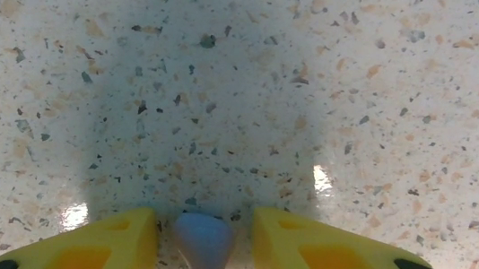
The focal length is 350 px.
Q: What distance is the pale lavender earbud located at (x=204, y=242) from the camera at? Answer in cm.
A: about 8.6 cm
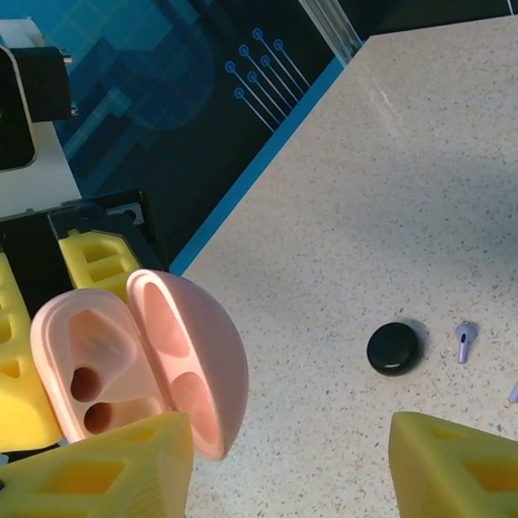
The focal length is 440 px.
Q: What distance is the closed black case located at (x=393, y=348) from the camera at? Answer in cm.
A: about 37.7 cm
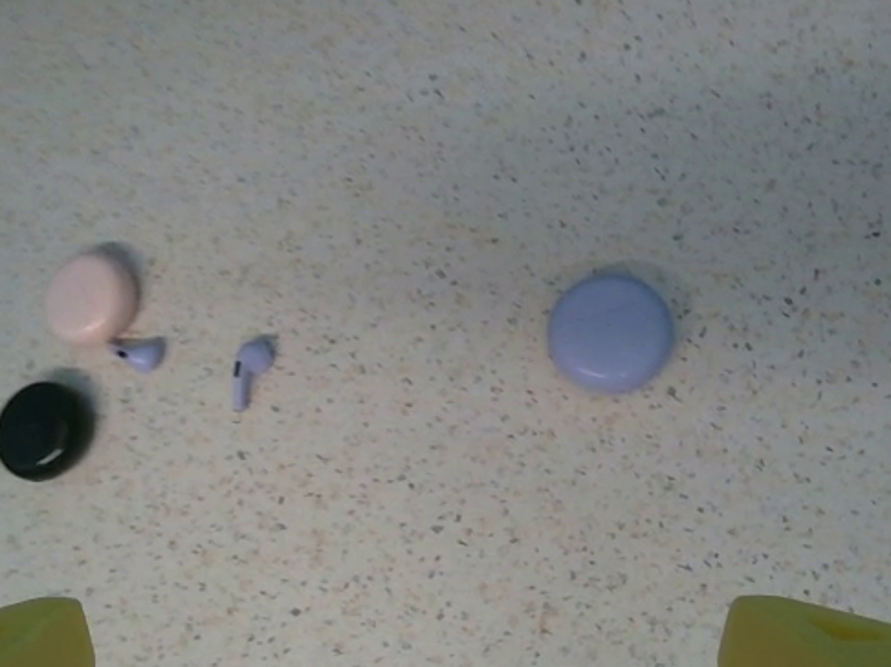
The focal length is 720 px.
Q: What distance is the lavender round case located at (x=611, y=330) from the camera at? Answer in cm.
A: about 28.1 cm
